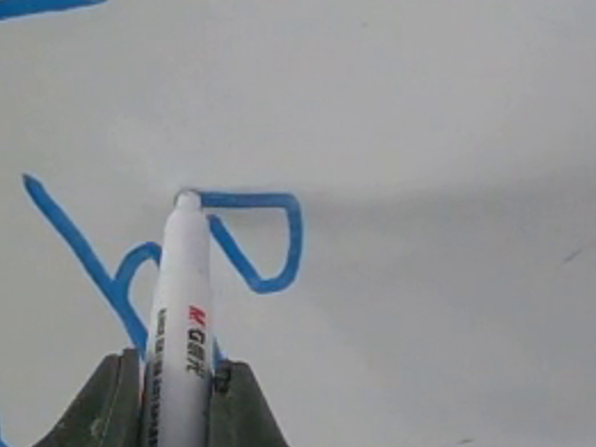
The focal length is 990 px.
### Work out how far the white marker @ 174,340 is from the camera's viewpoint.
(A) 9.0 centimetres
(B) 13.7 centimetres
(B) 13.7 centimetres

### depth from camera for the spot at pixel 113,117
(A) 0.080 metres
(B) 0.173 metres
(B) 0.173 metres

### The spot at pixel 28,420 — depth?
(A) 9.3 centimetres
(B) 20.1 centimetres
(B) 20.1 centimetres

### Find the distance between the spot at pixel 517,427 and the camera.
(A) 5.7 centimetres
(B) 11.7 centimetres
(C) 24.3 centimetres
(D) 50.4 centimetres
(C) 24.3 centimetres

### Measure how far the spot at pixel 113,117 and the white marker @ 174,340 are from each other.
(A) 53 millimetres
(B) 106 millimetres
(A) 53 millimetres

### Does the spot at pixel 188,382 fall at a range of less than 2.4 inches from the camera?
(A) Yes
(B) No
(B) No

